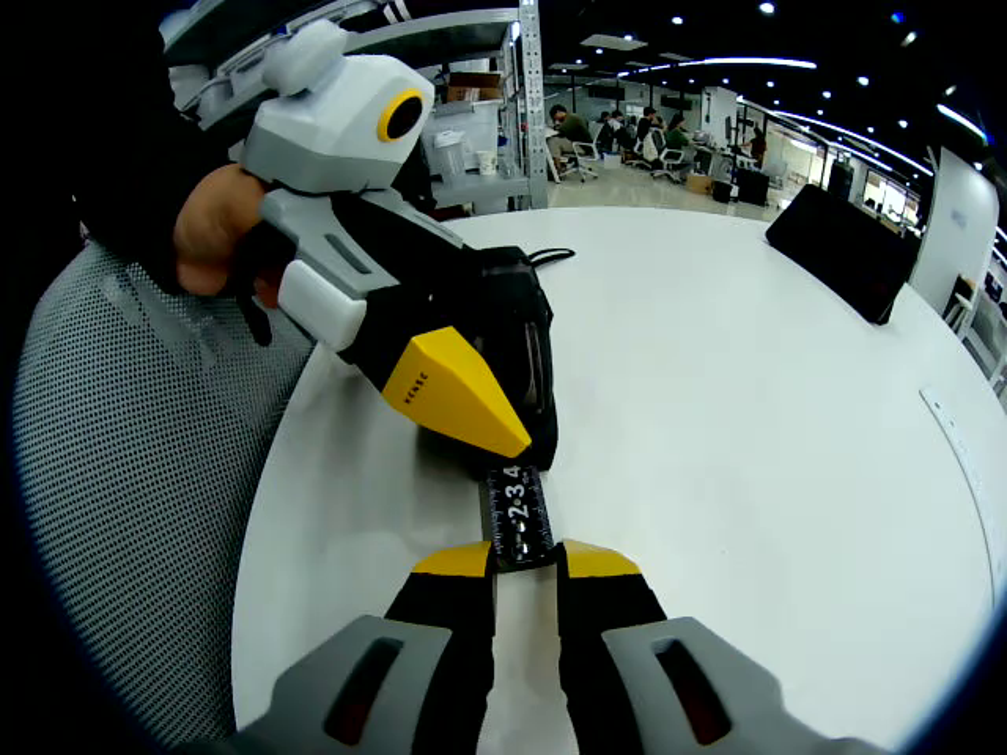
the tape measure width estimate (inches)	0.9
